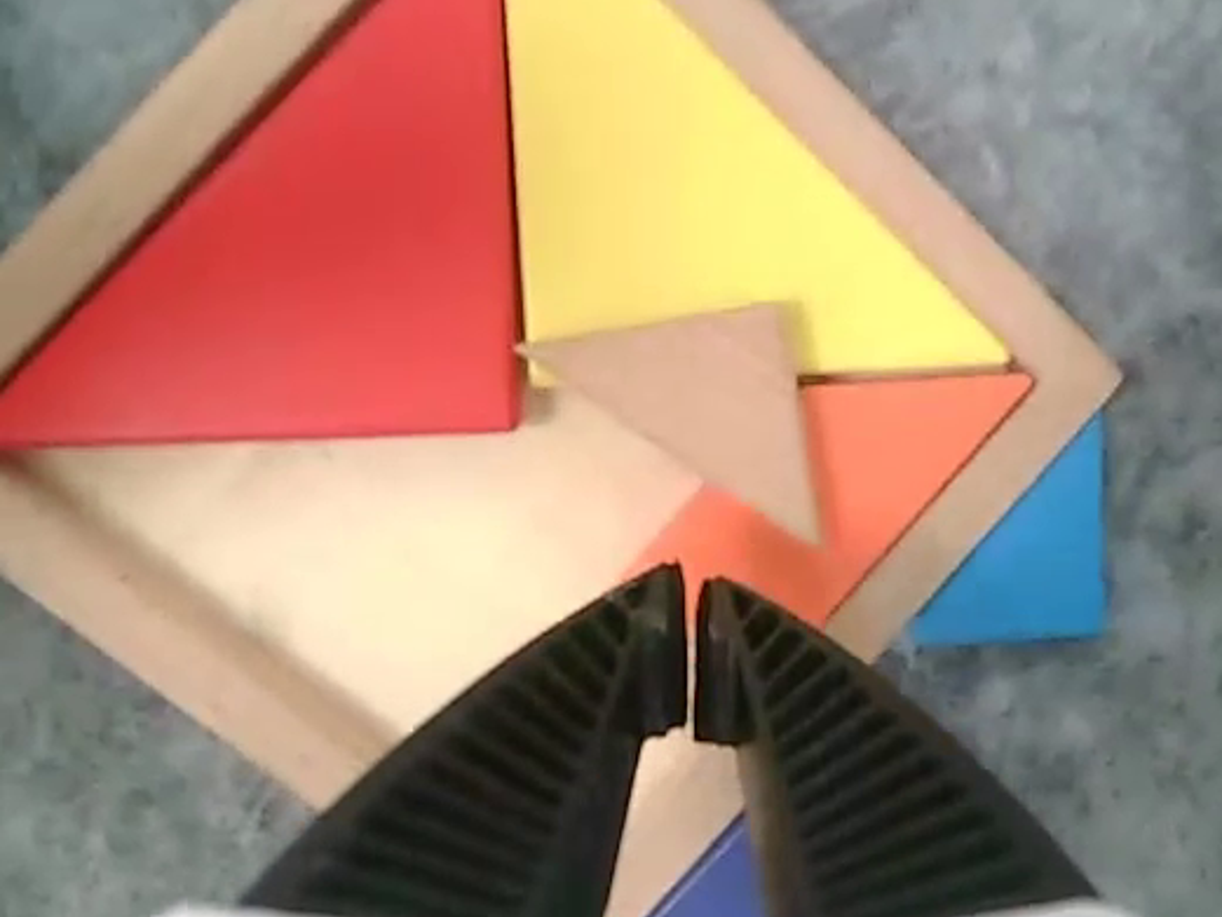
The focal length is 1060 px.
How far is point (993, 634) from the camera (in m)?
0.16
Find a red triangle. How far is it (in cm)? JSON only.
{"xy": [327, 268], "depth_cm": 13.7}
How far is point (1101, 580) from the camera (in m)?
0.16
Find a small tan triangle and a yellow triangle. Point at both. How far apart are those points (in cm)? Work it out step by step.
Small tan triangle: at (707, 397), depth ≈ 14.6 cm
Yellow triangle: at (681, 177), depth ≈ 14.3 cm
Offset in the image plane ≈ 3.0 cm
Depth offset = 14.6 − 14.3 = 0.3 cm
Distance = √(offset in the image plane² + depth offset²) = √(3.0² + 0.3²) = 3.0 cm
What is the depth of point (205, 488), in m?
0.15
